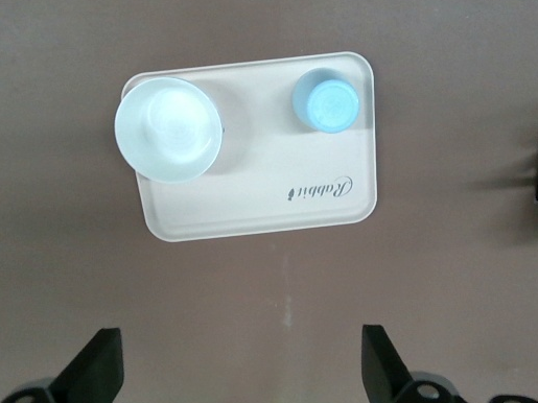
The horizontal offset in the image from the tool tip to the light blue cup at 325,102 is 2.7 inches right.
Along where the gripper points, the separation between its tips and the light blue cup at 325,102 is 10.5 inches.
